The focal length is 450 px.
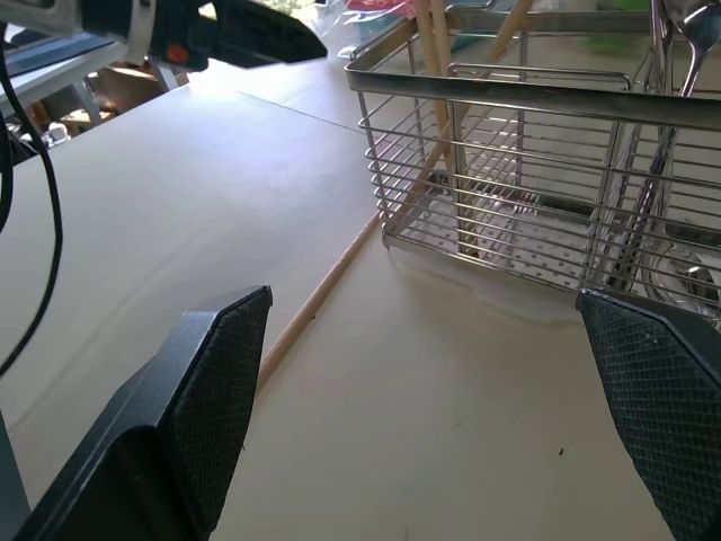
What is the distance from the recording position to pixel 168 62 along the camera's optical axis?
0.269 m

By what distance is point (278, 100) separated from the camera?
60.2cm

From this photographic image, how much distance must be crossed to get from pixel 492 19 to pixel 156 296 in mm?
307

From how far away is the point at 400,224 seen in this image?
1.099 feet

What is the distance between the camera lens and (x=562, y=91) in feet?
0.583

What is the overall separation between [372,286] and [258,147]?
279 millimetres

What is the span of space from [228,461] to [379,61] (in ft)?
0.790

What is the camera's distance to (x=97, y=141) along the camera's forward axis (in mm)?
619

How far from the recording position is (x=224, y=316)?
7.9cm

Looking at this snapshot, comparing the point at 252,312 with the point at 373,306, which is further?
the point at 373,306

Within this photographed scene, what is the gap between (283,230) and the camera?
1.269 ft

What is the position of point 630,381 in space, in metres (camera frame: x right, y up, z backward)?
(0.050, -0.020, -0.080)

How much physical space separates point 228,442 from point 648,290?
0.260 meters

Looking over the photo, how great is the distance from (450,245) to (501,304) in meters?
0.063

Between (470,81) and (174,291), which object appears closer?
(470,81)

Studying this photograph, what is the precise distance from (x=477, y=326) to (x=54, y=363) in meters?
0.302

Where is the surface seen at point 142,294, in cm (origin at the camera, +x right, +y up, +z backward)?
(-17.4, -2.0, -36.1)

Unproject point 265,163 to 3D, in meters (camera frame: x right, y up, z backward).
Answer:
(-0.098, 0.115, -0.482)

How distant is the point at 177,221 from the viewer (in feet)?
1.409

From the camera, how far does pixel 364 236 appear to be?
360 millimetres

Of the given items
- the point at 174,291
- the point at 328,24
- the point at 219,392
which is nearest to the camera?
the point at 219,392

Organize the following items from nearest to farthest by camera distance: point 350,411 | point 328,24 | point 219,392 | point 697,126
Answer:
point 219,392 → point 697,126 → point 350,411 → point 328,24

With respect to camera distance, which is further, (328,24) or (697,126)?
(328,24)
